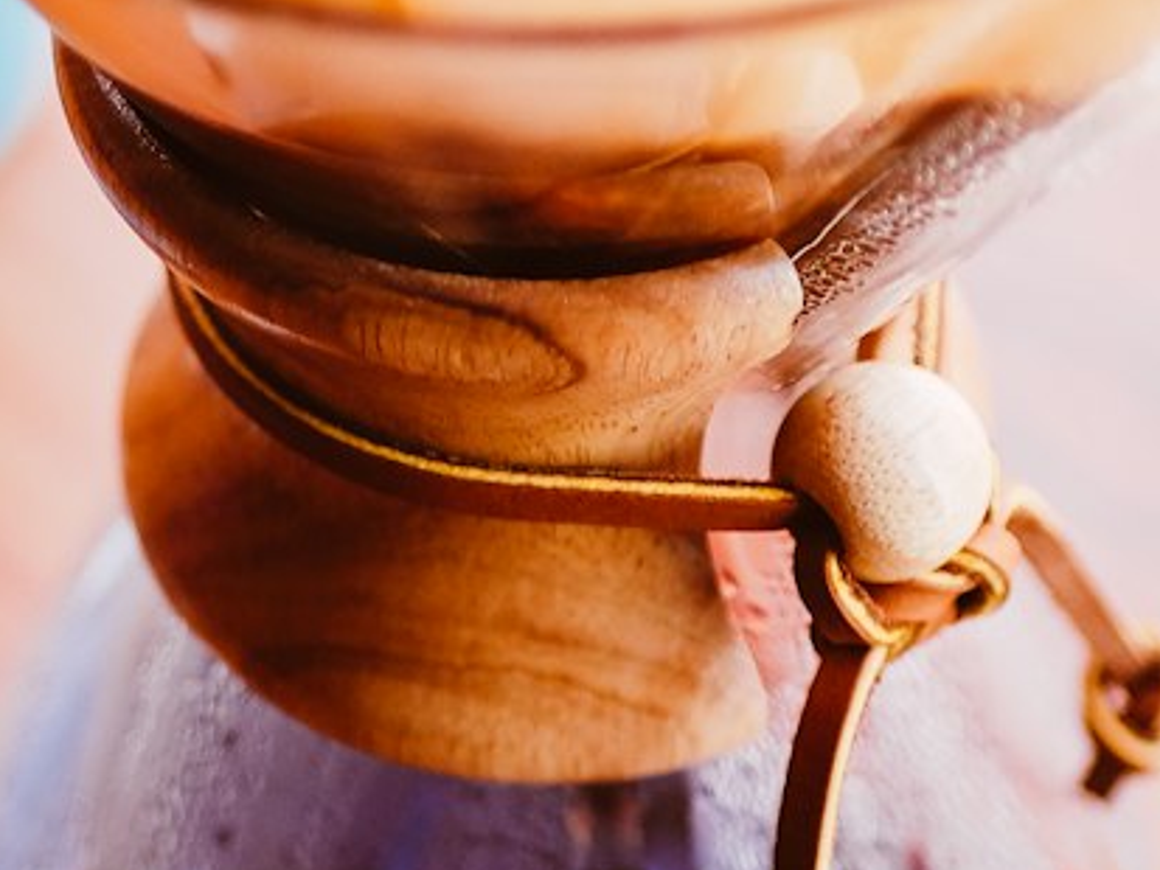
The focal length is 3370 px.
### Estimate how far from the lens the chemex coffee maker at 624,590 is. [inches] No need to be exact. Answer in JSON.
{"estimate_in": 12}

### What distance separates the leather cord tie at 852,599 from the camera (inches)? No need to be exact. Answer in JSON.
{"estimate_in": 11}

